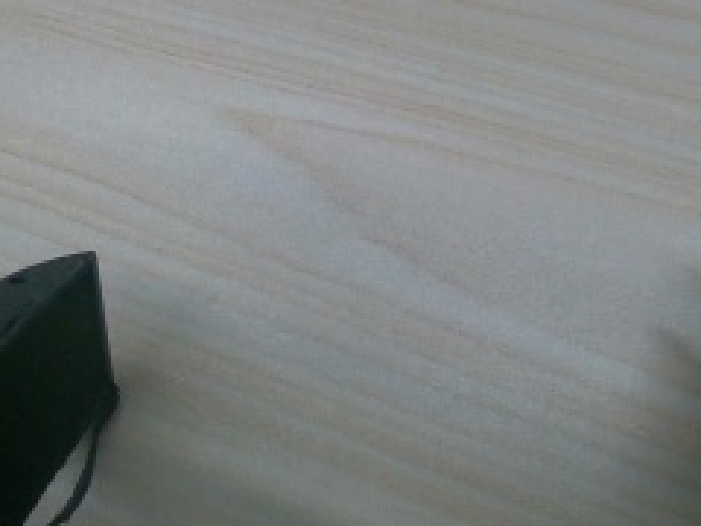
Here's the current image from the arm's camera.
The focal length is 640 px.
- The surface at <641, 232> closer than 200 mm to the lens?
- Yes.
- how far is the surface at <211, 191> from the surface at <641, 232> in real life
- 75 mm.
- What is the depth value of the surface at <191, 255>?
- 108 mm.
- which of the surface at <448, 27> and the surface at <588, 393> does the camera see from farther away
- The surface at <448, 27>.
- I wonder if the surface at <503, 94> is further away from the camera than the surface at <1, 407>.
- Yes.
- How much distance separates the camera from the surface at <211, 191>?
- 113 mm.
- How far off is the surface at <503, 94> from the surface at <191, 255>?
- 66 mm.
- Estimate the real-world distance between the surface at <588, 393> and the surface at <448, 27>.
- 77 mm.
